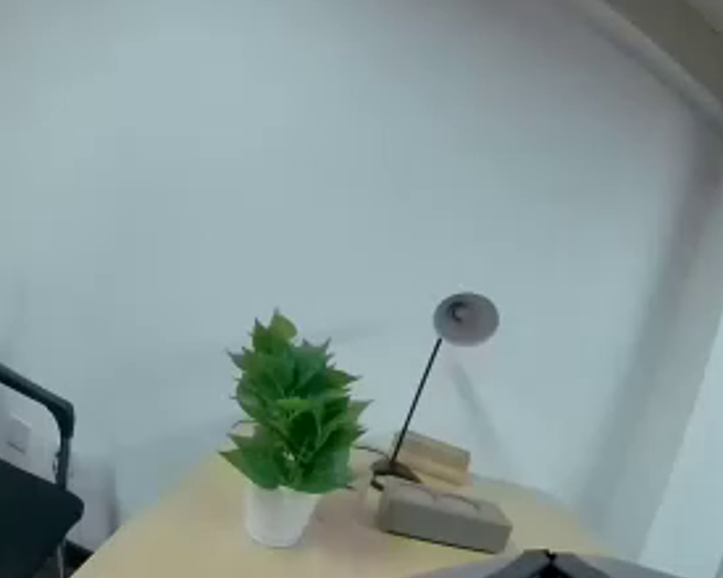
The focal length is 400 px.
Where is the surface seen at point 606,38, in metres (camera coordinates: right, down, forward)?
(0.856, -1.079, 1.316)

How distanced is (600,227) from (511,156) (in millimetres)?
406

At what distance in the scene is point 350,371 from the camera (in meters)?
1.155

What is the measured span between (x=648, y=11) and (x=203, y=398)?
2.106 metres

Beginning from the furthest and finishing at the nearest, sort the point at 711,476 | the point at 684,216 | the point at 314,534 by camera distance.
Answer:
the point at 684,216 > the point at 711,476 > the point at 314,534

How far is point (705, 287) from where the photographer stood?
112.1 cm

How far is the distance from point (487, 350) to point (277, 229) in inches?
27.77

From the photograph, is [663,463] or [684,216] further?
[684,216]

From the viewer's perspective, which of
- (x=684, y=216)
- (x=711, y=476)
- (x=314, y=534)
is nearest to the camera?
(x=314, y=534)

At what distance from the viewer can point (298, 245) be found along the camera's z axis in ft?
3.906

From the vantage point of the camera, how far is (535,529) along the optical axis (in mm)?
755

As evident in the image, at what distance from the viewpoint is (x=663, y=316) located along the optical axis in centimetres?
121.1

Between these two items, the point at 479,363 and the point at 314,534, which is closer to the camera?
the point at 314,534

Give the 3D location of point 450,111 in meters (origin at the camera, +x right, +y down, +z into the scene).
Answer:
(0.246, -0.569, 1.244)

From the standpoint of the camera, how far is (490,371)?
1172 millimetres

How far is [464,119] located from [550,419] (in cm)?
103.1

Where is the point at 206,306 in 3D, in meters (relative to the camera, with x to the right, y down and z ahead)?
(-0.426, 0.038, 1.169)

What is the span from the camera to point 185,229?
1189 millimetres

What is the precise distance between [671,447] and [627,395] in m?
0.263

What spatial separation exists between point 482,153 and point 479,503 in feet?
3.394

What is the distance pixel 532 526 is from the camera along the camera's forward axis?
771 millimetres

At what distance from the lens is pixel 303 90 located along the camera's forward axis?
1.238 meters

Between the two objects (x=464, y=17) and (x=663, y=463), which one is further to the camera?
(x=464, y=17)
